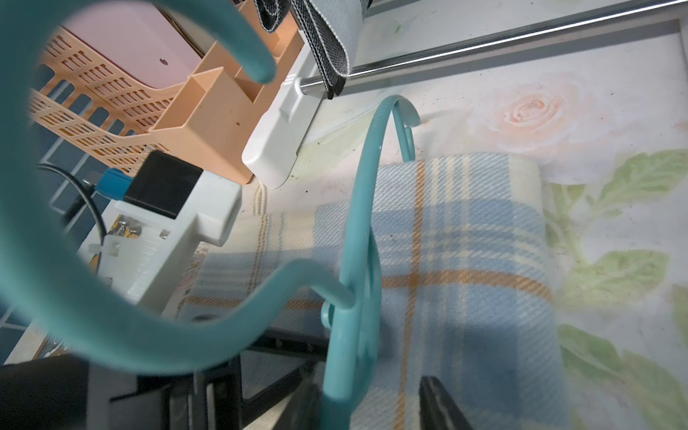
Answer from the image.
Which one is deeper in the image, point [409, 24] or point [346, 376]? Tell me briefly.
Answer:
Point [409, 24].
Does point [445, 25] appear closer to the camera than point [66, 133] in this picture? Reply YES or NO.
Answer:
YES.
Guess how far point [259, 263] is from the lens. Tell me briefly.
Answer:
Roughly 10.1 in.
Using depth, how far is point [445, 25] from point [409, 24]? Tell me briefly.
Answer:
It comes to 2.2 in.
Depth of point [645, 146] from the viewer? Tell me briefly.
Answer:
It's roughly 6.8 in from the lens.
